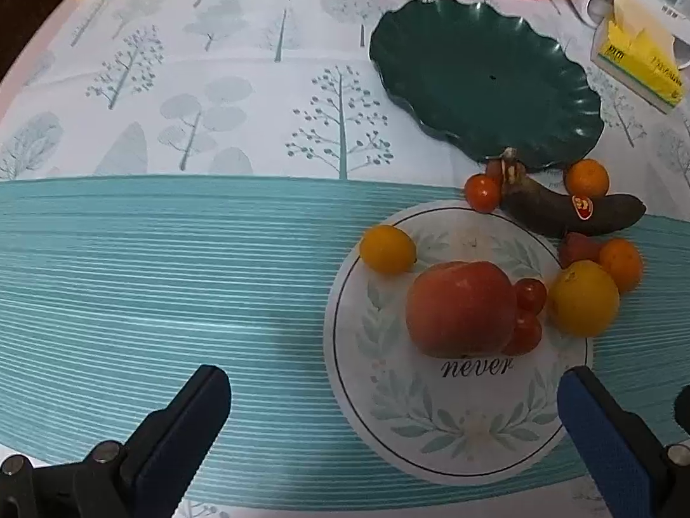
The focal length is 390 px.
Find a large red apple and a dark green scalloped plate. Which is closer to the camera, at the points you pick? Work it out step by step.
Large red apple: pixel (460, 306), depth: about 20.2 cm
Dark green scalloped plate: pixel (485, 84), depth: about 34.5 cm
Compare the depths: 20.2 < 34.5
Answer: large red apple
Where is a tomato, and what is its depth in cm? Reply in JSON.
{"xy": [481, 188], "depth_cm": 27.7}
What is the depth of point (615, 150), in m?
0.360
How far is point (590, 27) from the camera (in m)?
0.462
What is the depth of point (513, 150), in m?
0.248
